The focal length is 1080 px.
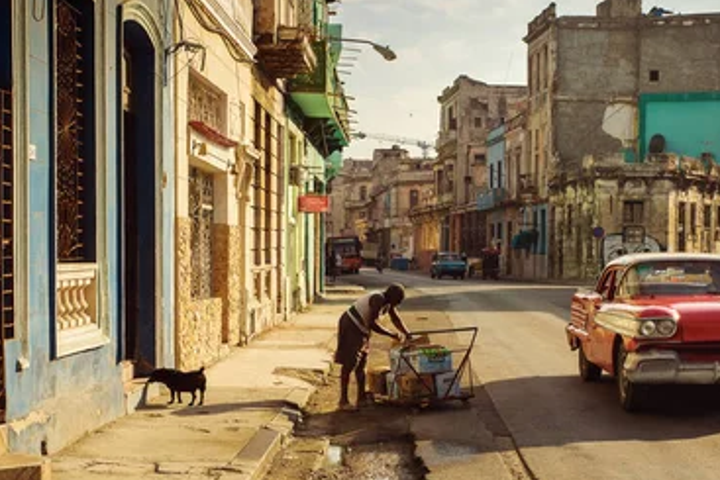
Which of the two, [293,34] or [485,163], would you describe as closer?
[293,34]

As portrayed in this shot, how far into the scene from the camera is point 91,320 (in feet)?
31.2

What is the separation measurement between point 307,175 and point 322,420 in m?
17.8

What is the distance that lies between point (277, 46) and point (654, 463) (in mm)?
11970

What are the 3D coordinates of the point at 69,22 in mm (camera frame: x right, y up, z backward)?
(-2414, 1810, -9196)

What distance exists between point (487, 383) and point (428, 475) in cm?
531

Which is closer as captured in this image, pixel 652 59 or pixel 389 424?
pixel 389 424

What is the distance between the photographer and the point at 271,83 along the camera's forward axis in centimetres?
2047

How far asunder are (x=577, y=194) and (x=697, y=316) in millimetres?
44502

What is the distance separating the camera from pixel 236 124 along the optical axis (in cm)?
1606

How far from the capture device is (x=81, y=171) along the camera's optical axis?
9.41 meters

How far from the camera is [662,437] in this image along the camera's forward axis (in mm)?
8817

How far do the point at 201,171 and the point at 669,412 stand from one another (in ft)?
23.9

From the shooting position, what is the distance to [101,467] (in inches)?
300

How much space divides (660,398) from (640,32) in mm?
50396

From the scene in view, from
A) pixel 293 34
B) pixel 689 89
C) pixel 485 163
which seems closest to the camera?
pixel 293 34

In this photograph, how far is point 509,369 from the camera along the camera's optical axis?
569 inches

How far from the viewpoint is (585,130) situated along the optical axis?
58.0m

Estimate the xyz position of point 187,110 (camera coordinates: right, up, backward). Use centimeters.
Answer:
(-203, 152, -1291)

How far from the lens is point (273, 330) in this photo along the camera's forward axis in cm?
2060

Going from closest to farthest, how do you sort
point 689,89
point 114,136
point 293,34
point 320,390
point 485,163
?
1. point 114,136
2. point 320,390
3. point 293,34
4. point 689,89
5. point 485,163

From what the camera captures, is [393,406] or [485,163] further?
[485,163]

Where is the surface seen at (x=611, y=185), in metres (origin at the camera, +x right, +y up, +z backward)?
(12.01, 2.63, -51.08)
